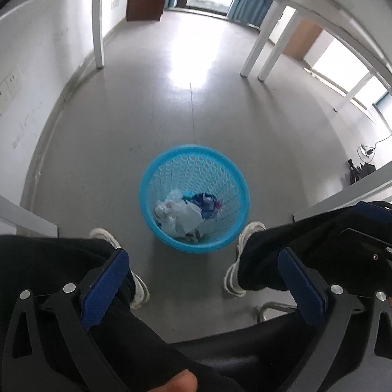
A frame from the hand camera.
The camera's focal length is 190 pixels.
Ranking the point at (317, 181) and the trash at (182, 214) by depth, the farther comes out as the point at (317, 181).
Relative to the camera, the round blue perforated basket at (201, 169) sits at a depth of 546 millimetres.
Comparing the point at (75, 150) with the point at (149, 185), the object at greater depth is the point at (75, 150).
The straight-line distance between the round blue perforated basket at (201, 169) and the trash at (182, 214) is 148 millimetres.
By my estimate, the point at (214, 169) is 526 millimetres from the camera.
Looking at the point at (162, 44) and the point at (207, 291), the camera sits closer to the point at (207, 291).
The point at (190, 266) lies at roughly 604 millimetres from the camera.
